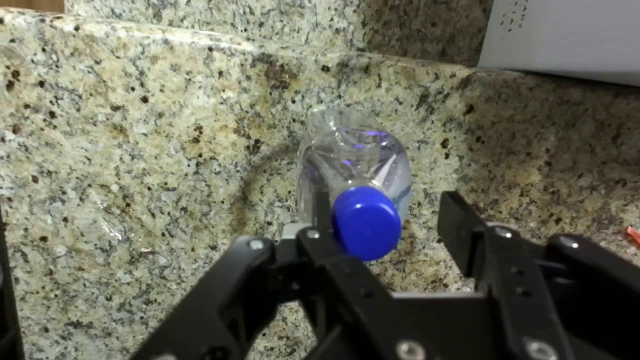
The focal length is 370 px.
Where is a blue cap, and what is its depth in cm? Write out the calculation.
Pixel: (367, 224)
Endpoints: (356, 187), (377, 258)
Size in the image = sqrt((377 - 356)^2 + (258 - 187)^2) = 74 px
True size: about 3.1 cm
Distance = focal length * true size / size in the image = 370 * 3.1 / 74 = 15.5 cm
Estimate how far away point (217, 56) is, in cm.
29.8
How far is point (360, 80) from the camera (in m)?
0.305
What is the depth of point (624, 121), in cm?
32.6
